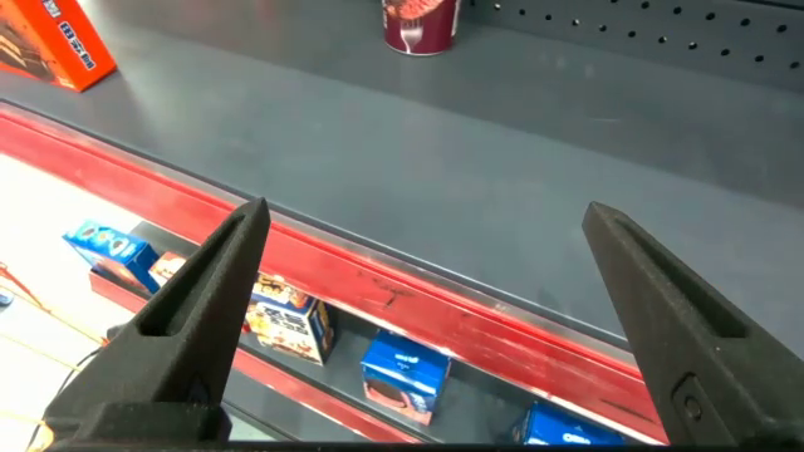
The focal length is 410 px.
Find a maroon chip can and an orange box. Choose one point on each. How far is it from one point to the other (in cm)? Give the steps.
Maroon chip can: at (420, 20), depth ≈ 36.6 cm
Orange box: at (54, 50), depth ≈ 31.6 cm
Gap across the image ≈ 28.9 cm
Depth gap = 36.6 - 31.6 = 5.0 cm
Straight-line distance = √(gap across the image² + depth gap²) = √(28.9² + 5.0²) = 29.3 cm
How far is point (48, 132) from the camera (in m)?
0.313
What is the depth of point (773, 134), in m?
0.329
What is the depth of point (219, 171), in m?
0.296
